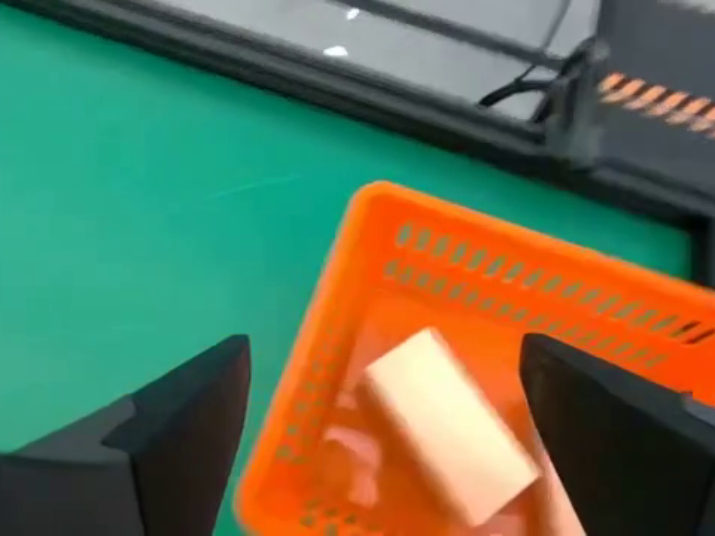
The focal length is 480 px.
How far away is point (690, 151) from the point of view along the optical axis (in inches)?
9.34

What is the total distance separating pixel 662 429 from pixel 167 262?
18.7 cm

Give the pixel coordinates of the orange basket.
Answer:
[514, 374]

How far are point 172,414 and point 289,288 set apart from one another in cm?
14.2

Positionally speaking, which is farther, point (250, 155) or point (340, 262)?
point (250, 155)

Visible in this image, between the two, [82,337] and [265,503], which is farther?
[82,337]

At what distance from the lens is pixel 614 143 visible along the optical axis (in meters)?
0.24

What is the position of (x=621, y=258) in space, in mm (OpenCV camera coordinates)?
(126, -5, 234)

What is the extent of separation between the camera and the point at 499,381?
19.6 centimetres

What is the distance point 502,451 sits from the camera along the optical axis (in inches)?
5.88

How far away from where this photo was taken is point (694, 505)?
0.203 feet

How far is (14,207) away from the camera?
20.7cm

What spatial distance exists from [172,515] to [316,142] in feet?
0.66

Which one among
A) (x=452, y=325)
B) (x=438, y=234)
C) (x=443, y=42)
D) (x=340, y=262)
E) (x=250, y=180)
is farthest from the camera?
(x=443, y=42)

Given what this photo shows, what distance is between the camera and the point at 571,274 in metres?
0.17

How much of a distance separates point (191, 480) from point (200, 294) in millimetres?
136

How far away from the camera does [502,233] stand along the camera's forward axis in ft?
0.53

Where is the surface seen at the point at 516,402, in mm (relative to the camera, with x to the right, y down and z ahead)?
(63, 54, 194)
